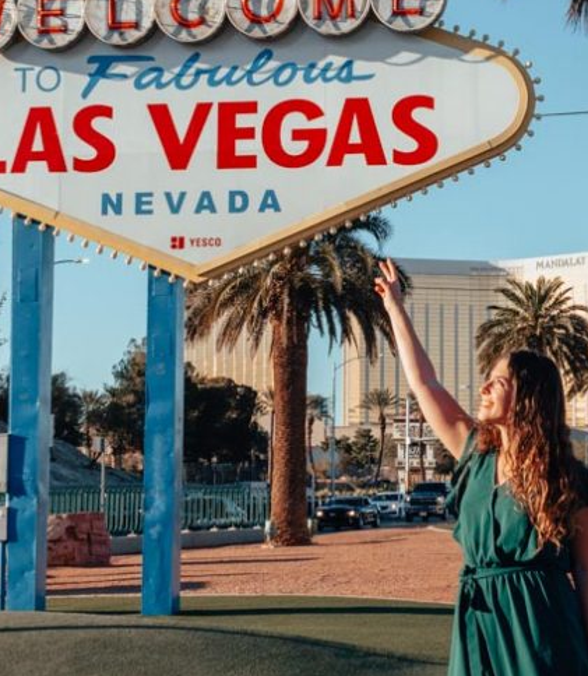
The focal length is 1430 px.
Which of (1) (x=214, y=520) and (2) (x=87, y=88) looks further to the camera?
(1) (x=214, y=520)

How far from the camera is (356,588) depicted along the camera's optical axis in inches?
811

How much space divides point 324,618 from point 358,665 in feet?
13.6

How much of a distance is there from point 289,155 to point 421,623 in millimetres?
5040

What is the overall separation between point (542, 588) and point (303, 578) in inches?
734

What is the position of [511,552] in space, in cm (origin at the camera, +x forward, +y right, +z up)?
(447, 68, -67)

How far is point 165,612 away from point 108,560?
13696 millimetres

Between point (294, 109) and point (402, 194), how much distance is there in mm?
1426

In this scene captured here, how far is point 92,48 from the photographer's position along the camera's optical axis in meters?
14.6

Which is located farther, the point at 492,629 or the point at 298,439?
the point at 298,439

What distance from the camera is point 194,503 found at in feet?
137

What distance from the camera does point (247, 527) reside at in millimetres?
42973

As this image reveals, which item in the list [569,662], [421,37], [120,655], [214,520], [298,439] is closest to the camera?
[569,662]

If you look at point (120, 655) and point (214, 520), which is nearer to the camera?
point (120, 655)

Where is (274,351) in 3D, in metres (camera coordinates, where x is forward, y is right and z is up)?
(34.06, -0.46, -0.31)

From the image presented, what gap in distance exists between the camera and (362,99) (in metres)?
13.6

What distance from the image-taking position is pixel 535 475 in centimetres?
439

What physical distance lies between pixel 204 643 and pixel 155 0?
6577 mm

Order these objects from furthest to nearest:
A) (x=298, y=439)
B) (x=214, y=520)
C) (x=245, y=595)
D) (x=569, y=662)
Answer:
1. (x=214, y=520)
2. (x=298, y=439)
3. (x=245, y=595)
4. (x=569, y=662)

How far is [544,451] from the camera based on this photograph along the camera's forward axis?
441 centimetres

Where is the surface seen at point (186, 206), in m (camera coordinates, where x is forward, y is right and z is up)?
(14.11, -1.06, 1.31)

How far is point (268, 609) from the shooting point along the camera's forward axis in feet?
53.5

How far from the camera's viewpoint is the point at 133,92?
1441 centimetres
